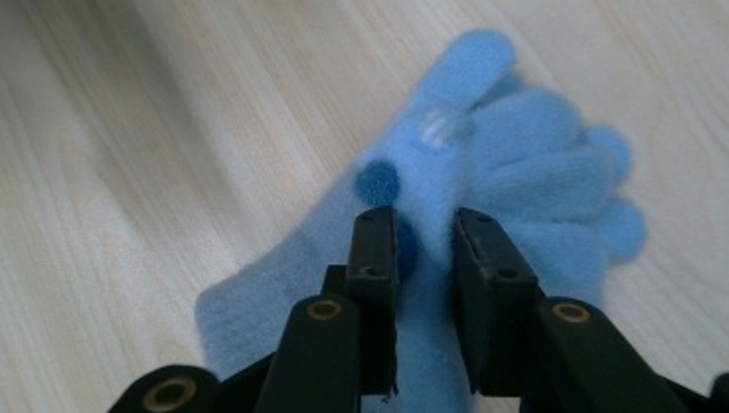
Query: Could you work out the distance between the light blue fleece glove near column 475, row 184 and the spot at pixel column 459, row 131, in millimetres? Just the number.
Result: 13
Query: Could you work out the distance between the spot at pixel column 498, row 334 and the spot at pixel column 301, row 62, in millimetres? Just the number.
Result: 123
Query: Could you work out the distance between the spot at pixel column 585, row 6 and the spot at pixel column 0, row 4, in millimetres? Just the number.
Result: 222
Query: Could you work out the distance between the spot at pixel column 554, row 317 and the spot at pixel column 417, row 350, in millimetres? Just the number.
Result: 35
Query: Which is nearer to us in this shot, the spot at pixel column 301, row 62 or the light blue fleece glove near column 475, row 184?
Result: light blue fleece glove near column 475, row 184
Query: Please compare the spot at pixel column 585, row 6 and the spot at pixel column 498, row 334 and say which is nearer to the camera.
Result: spot at pixel column 498, row 334
